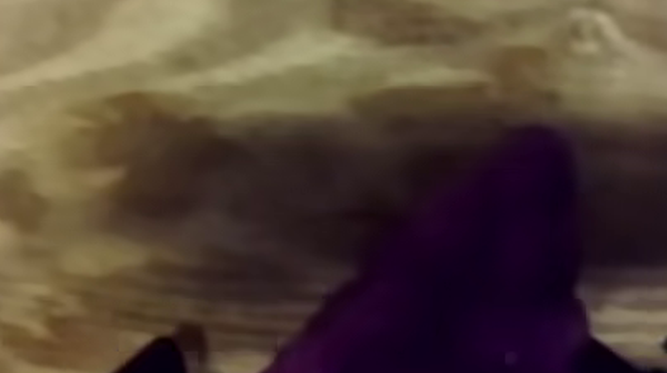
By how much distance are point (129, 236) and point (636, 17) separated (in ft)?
0.347

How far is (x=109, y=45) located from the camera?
0.372 feet

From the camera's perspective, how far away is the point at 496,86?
105mm

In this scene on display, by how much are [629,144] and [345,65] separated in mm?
52

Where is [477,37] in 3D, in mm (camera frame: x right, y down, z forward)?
(24, -25, 102)

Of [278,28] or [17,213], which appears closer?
[278,28]

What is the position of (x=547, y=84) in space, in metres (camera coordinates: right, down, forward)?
(0.036, -0.017, 0.104)

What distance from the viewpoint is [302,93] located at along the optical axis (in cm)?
11.1

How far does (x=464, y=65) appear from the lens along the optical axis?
0.104 metres

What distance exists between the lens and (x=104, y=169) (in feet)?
0.402

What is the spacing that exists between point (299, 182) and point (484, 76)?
39mm

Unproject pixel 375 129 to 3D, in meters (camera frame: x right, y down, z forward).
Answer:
(0.007, -0.010, 0.112)

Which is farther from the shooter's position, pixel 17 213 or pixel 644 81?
pixel 17 213

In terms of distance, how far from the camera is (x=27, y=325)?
0.140m

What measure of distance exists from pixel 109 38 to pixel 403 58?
0.055 metres

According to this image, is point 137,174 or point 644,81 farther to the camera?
point 137,174

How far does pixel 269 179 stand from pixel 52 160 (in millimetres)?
47

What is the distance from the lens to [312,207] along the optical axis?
11.9 centimetres

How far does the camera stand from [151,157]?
4.73 inches

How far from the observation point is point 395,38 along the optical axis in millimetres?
105

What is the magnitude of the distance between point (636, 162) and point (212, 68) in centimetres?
7.8
